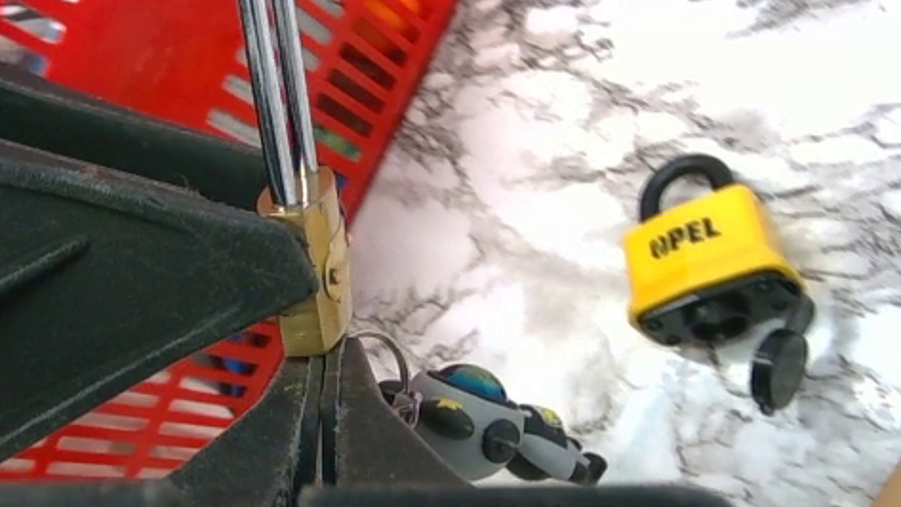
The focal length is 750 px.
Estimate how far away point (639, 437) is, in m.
0.25
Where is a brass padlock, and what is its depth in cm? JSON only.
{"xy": [300, 199], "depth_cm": 12.6}
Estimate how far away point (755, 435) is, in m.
0.23
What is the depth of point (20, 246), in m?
0.12
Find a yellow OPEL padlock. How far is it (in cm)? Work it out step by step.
Pixel: (709, 271)
Edges: (641, 221), (806, 327)
Size in pixels = √((806 - 641)² + (327 - 221)²) = 196 px
Real size ≈ 6.0 cm
Depth = focal length · real size / size in pixels = 750 · 6.0 / 196 = 23.0 cm
